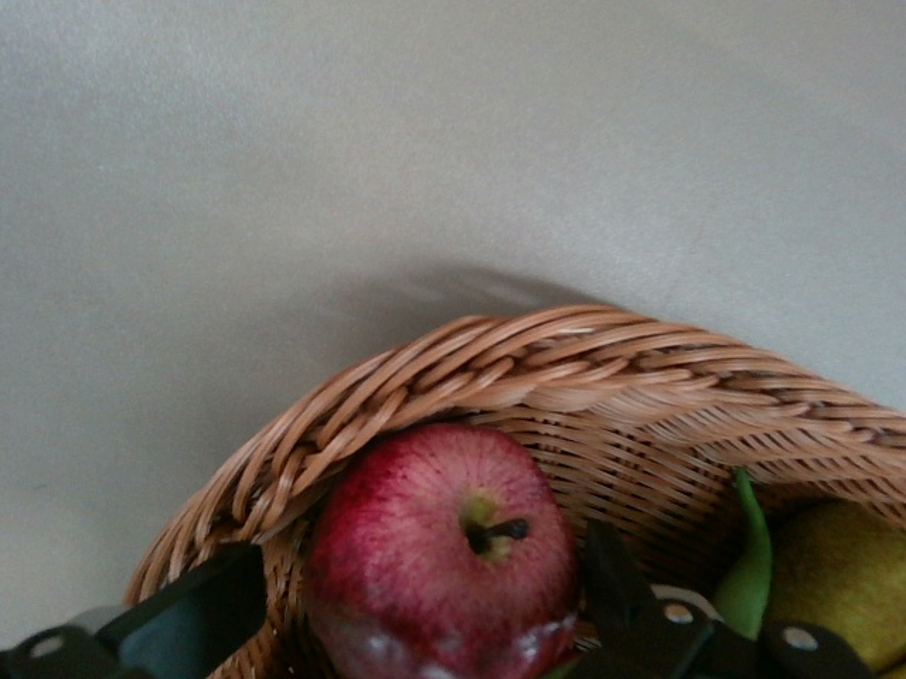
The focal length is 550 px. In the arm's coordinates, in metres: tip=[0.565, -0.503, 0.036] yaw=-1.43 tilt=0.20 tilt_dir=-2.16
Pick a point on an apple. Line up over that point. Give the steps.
Apple: at (440, 552)
Where the gripper would land: (423, 552)
Gap right in the picture: about 0.001 m
Gap up in the picture: about 0.024 m
Picture right, in the arm's axes = (cos(yaw), sin(yaw)) = (cos(-1.43), sin(-1.43)) = (0.140, -0.990)
Picture up, in the arm's axes = (-sin(yaw), cos(yaw)) = (0.990, 0.140)
Move = gap right * picture right + gap up * picture up = 0.001 * (0.140, -0.990) + 0.024 * (0.990, 0.140) = (0.024, 0.002) m
New position = tip + move = (0.565, -0.503) + (0.024, 0.002) = (0.589, -0.501) m
Length of the move = sqrt(0.024^2 + 0.002^2) = 0.024 m
Lined up to begin with (within 0.02 m)? 0.024 >= 0.02, so no
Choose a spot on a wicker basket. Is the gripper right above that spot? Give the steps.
Wicker basket: at (566, 361)
Where the gripper would land: (423, 552)
Gap right in the picture: about 0.035 m
Gap up in the picture: about 0.064 m
Picture right, in the arm's axes = (cos(yaw), sin(yaw)) = (cos(-1.43), sin(-1.43)) = (0.140, -0.990)
Picture up, in the arm's axes = (-sin(yaw), cos(yaw)) = (0.990, 0.140)
Move = gap right * picture right + gap up * picture up = 0.035 * (0.140, -0.990) + 0.064 * (0.990, 0.140) = (0.068, -0.026) m
New position = tip + move = (0.565, -0.503) + (0.068, -0.026) = (0.633, -0.529) m
Length of the move = sqrt(0.068^2 + (-0.026)^2) = 0.073 m
Lined up (within 0.02 m)? 0.073 >= 0.02, so no
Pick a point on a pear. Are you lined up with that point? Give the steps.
Pear: at (850, 567)
Where the gripper would land: (423, 552)
Gap right in the picture: about 0.128 m
Gap up in the picture: about -0.008 m
Picture right, in the arm's axes = (cos(yaw), sin(yaw)) = (cos(-1.43), sin(-1.43)) = (0.140, -0.990)
Picture up, in the arm's axes = (-sin(yaw), cos(yaw)) = (0.990, 0.140)
Move = gap right * picture right + gap up * picture up = 0.128 * (0.140, -0.990) + (-0.008) * (0.990, 0.140) = (0.010, -0.128) m
New position = tip + move = (0.565, -0.503) + (0.010, -0.128) = (0.575, -0.631) m
Length of the move = sqrt(0.010^2 + (-0.128)^2) = 0.128 m
Lined up (within 0.02 m)? 0.128 >= 0.02, so no
